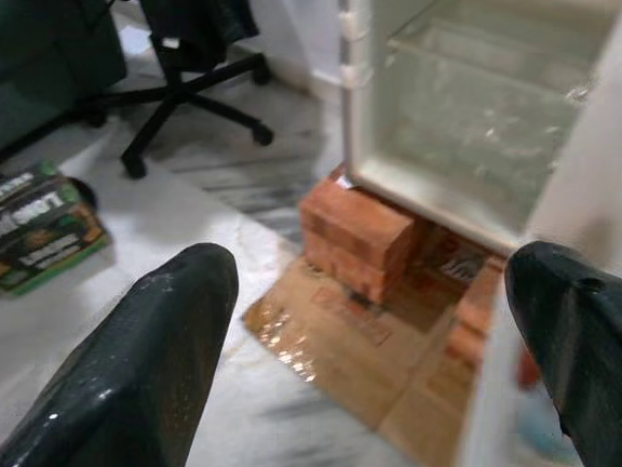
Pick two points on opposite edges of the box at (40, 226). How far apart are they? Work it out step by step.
Actual size: about 23.5 cm
Endpoints: (19, 173), (59, 272)
Size in pixels = sqrt((59 - 19)^2 + (272 - 173)^2) = 107 px
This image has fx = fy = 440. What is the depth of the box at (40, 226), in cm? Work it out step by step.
Distance from the camera = focal length * actual size / size in pixels = 440 * 23.5 / 107 = 96.6 cm
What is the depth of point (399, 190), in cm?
79.7
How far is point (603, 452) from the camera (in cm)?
6.9
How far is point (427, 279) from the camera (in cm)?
95.8
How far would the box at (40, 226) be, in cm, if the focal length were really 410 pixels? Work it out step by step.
Distance from the camera = focal length * actual size / size in pixels = 410 * 23.5 / 107 = 90.0 cm
